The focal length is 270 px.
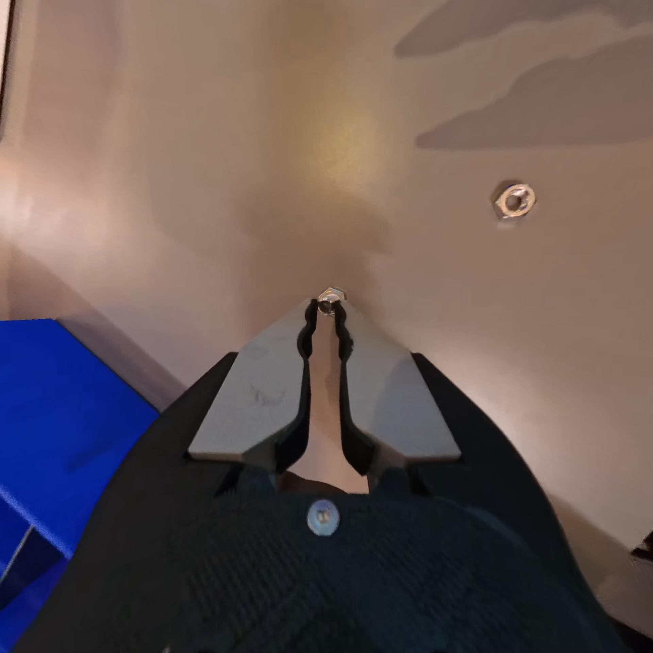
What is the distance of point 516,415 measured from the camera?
0.174 m

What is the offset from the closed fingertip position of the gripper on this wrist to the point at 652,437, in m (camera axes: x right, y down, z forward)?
(0.190, 0.079, 0.006)

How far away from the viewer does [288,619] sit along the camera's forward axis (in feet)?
0.128

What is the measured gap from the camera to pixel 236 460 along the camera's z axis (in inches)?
2.48

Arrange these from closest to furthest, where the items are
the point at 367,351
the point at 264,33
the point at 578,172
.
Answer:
1. the point at 367,351
2. the point at 578,172
3. the point at 264,33

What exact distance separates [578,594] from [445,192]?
6.72 inches

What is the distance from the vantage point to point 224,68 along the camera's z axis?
17.5 cm

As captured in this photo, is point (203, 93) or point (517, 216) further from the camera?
point (203, 93)

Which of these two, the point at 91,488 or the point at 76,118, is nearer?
the point at 91,488

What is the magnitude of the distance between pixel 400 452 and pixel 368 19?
22.0cm

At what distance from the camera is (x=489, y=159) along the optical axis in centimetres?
15.3

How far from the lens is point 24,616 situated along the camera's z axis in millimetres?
228

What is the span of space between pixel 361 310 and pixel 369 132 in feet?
0.351

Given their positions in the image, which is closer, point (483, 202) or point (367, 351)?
point (367, 351)

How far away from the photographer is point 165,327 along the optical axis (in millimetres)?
221

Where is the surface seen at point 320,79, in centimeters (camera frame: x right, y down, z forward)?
(-0.4, -14.8, 16.4)

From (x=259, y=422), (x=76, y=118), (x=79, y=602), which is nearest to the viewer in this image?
(x=79, y=602)

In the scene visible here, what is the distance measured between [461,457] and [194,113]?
24.3 centimetres

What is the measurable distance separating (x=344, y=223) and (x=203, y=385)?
0.443ft

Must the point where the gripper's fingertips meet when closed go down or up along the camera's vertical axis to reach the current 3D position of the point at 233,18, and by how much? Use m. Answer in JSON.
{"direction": "up", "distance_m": 0.175}

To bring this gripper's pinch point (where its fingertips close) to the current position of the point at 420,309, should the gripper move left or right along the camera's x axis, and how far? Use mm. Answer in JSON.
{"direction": "right", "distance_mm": 61}

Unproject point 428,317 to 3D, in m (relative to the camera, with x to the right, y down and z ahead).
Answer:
(0.065, -0.006, 0.175)

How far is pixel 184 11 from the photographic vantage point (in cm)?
17.4

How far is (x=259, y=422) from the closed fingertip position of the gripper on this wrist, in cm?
9.2

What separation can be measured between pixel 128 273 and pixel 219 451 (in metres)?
0.216

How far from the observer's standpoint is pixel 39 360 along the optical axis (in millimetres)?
202

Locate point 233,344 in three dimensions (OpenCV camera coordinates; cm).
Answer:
(-7.1, 1.3, 21.0)
